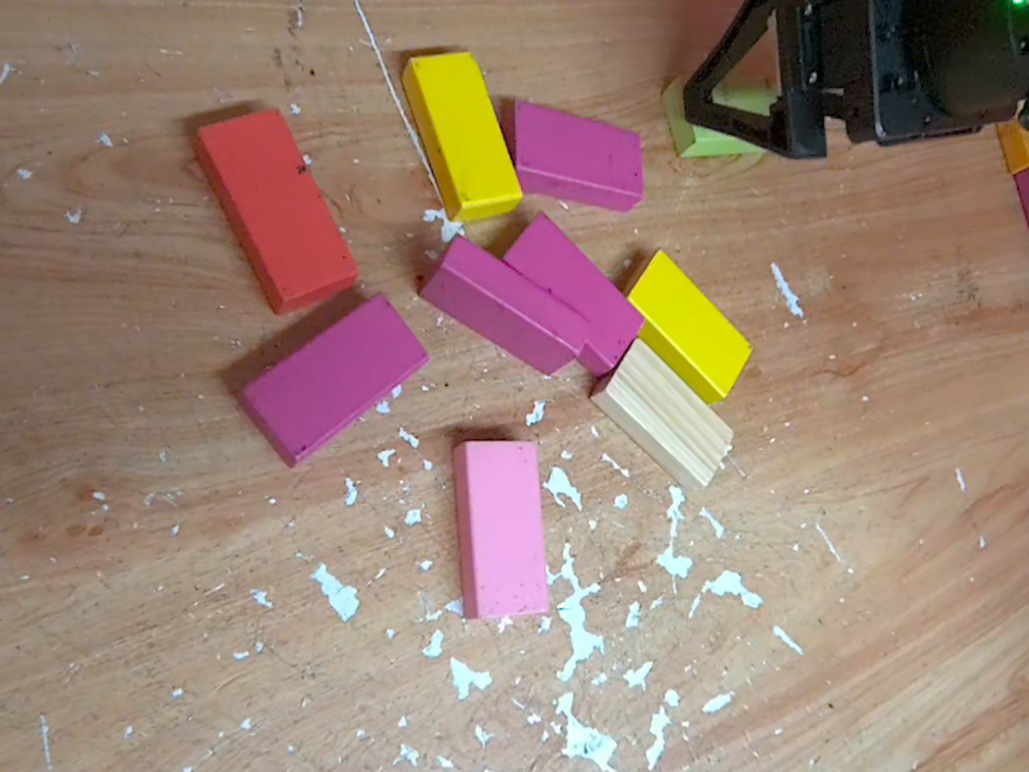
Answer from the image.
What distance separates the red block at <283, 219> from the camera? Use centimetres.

27.0 cm

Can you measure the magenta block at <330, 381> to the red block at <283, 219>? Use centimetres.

5.4 cm

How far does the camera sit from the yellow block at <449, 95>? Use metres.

0.305 m

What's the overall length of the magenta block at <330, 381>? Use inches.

2.4 in

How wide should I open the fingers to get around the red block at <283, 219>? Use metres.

0.031 m

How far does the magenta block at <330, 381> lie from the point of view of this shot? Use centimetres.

26.8 cm

